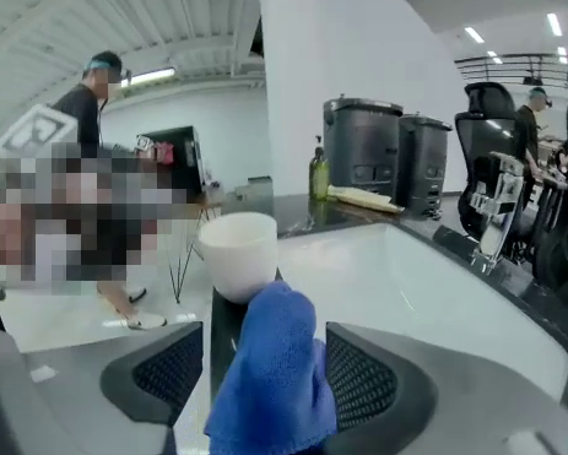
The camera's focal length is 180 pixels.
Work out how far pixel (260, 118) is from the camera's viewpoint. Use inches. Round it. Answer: The depth is 153 inches.
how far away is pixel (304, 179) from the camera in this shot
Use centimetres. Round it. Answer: 109 centimetres, roughly.
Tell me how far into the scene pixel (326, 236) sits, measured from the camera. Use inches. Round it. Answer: That's 15 inches.
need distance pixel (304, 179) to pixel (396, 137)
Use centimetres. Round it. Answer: Best guess: 80 centimetres.
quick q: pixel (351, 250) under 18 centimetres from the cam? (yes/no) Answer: No.
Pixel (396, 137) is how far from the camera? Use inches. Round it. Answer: 47 inches, roughly.
